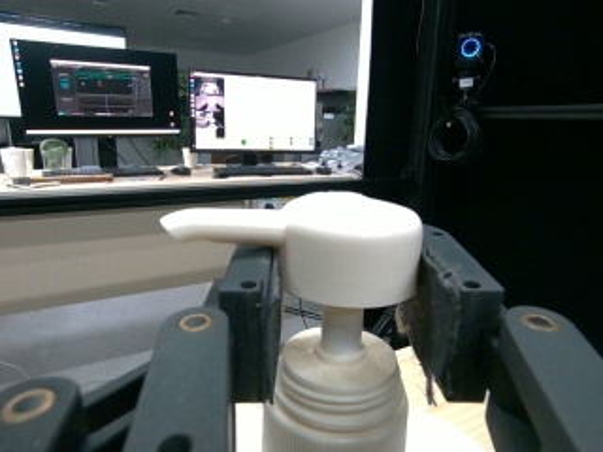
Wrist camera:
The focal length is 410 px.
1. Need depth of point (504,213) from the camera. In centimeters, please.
About 122.0 centimeters
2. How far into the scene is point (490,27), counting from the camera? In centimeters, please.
About 117.8 centimeters
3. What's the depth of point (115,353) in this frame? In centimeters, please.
About 181.2 centimeters
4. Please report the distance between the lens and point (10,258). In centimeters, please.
About 139.3 centimeters
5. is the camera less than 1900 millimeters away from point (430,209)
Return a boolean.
True
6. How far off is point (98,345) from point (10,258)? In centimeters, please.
About 64.4 centimeters
